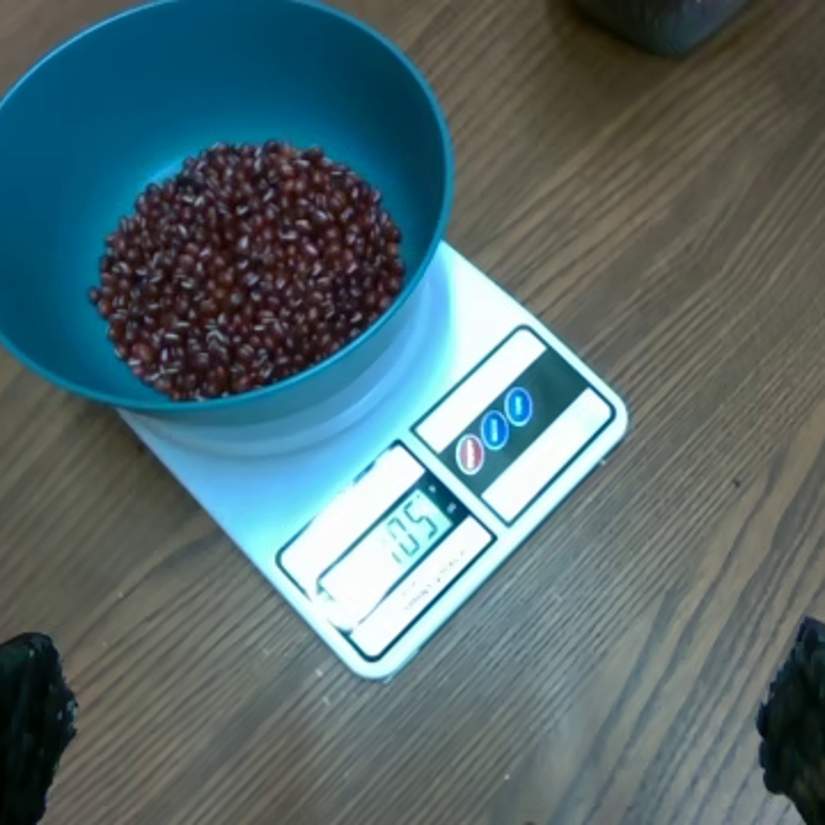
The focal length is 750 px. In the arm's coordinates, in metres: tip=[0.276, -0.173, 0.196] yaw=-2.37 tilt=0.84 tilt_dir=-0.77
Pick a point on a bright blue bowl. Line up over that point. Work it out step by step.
Bright blue bowl: at (195, 72)
Going straight down, the gripper lands at: (446, 703)
Error right in the image ≈ -0.099 m
Error up in the image ≈ 0.233 m
Image right, in the arm's axes = (cos(yaw), sin(yaw)) = (cos(-2.37), sin(-2.37)) = (-0.717, -0.697)
Image up, in the arm's axes = (-sin(yaw), cos(yaw)) = (0.697, -0.717)
Move = error right × image right + error up × image up = -0.099 × (-0.717, -0.697) + 0.233 × (0.697, -0.717) = (0.233, -0.098) m
Target = tip + move = (0.276, -0.173) + (0.233, -0.098) = (0.509, -0.271) m
Length of the move = √(0.233² + (-0.098)²) = 0.253 m
Lined up already (within 0.02 m)? 0.253 ≥ 0.02, so no
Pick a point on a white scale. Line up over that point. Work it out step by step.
White scale: at (379, 493)
Going straight down, the gripper lands at: (446, 703)
Error right in the image ≈ -0.027 m
Error up in the image ≈ 0.077 m
Image right, in the arm's axes = (cos(yaw), sin(yaw)) = (cos(-2.37), sin(-2.37)) = (-0.717, -0.697)
Image up, in the arm's axes = (-sin(yaw), cos(yaw)) = (0.697, -0.717)
Move = error right × image right + error up × image up = -0.027 × (-0.717, -0.697) + 0.077 × (0.697, -0.717) = (0.073, -0.036) m
Target = tip + move = (0.276, -0.173) + (0.073, -0.036) = (0.349, -0.209) m
Length of the move = √(0.073² + (-0.036)²) = 0.081 m
Lined up already (within 0.02 m)? 0.081 ≥ 0.02, so no
